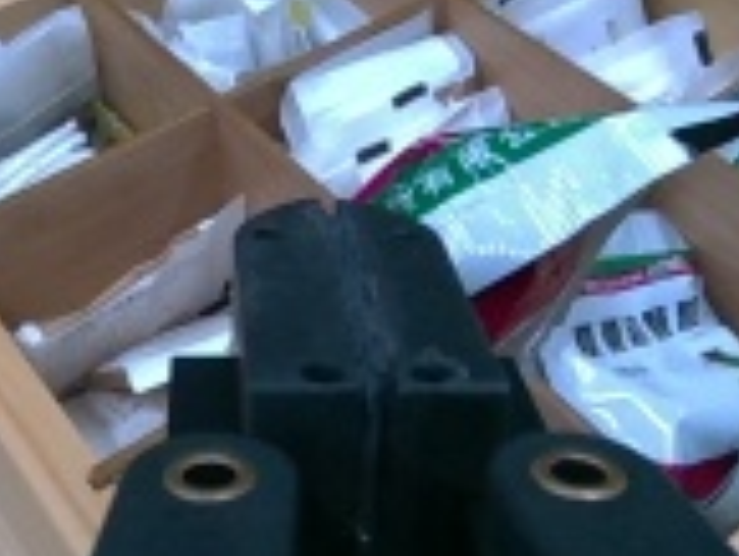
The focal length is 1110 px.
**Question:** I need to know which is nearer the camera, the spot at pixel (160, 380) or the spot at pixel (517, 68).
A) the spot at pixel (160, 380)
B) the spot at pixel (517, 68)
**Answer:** A

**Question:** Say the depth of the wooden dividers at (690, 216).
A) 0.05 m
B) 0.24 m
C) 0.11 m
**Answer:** B

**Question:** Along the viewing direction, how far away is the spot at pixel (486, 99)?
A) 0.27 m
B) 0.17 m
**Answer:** A

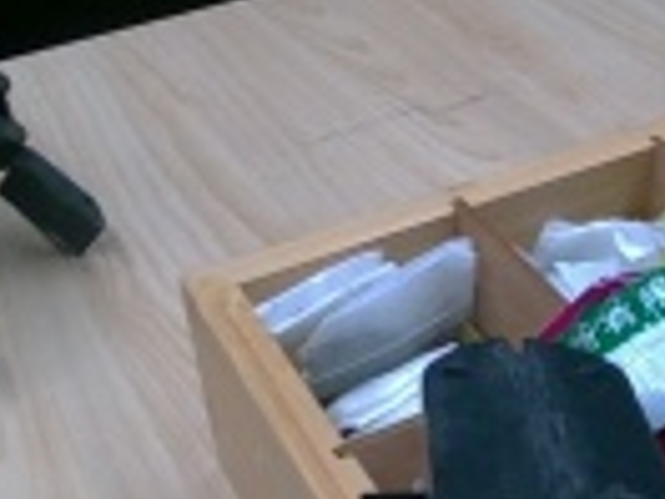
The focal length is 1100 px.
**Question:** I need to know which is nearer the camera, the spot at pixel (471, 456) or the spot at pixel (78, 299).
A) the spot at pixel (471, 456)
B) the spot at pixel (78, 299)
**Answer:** A

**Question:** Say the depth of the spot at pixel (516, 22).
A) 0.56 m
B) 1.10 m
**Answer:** A

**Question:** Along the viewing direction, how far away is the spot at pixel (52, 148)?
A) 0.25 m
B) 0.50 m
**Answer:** B

